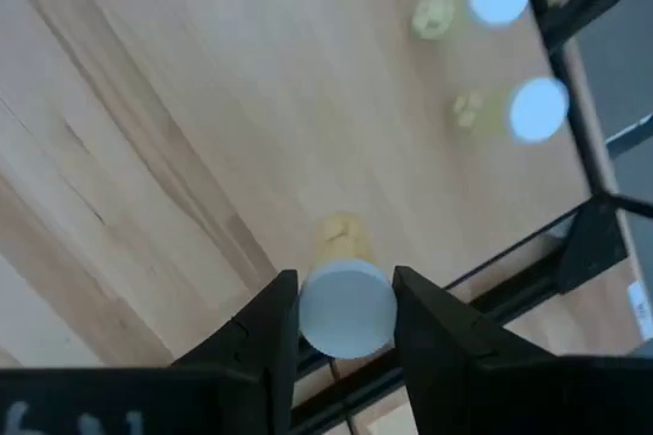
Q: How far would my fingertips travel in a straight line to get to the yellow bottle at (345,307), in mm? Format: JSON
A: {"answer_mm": 14}
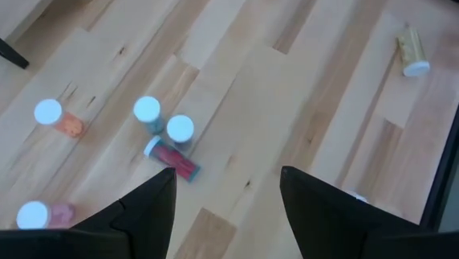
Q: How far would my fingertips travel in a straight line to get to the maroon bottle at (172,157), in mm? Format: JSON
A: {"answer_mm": 192}
